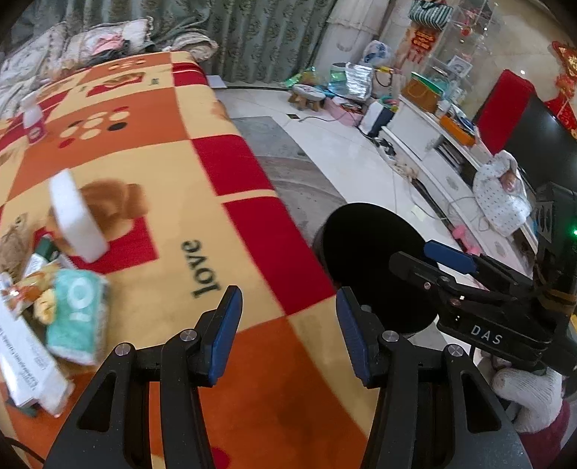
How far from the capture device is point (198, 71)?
0.501 metres

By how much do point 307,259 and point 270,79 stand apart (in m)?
2.275

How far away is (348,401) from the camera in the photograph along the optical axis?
0.150m

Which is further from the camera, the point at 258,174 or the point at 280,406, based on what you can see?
the point at 258,174

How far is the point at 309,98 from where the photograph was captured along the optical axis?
1.565 meters

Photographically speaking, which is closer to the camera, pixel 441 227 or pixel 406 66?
pixel 441 227

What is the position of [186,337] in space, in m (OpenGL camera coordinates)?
(-0.038, -0.038, -0.074)

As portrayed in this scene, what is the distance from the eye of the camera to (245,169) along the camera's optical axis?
0.280 metres

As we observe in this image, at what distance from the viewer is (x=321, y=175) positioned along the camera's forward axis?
1.140 metres

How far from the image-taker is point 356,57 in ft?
5.287

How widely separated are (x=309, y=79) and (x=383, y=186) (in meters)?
1.202

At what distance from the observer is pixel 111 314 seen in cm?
13.9

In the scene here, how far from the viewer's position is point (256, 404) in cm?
13.5

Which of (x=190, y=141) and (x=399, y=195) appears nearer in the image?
(x=190, y=141)

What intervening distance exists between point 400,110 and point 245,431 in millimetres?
1839

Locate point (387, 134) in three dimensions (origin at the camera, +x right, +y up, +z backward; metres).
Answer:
(0.752, 0.765, -1.529)

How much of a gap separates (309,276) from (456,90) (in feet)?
6.188

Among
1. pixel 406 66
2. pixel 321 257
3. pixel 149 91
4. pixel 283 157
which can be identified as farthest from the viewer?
pixel 406 66

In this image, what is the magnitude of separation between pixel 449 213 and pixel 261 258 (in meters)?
1.521

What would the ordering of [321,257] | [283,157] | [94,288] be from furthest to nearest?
1. [283,157]
2. [321,257]
3. [94,288]

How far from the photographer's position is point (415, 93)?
46.19 inches

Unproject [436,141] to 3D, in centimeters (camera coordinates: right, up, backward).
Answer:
(98.4, 62.1, -121.9)

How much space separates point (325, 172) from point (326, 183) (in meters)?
0.100
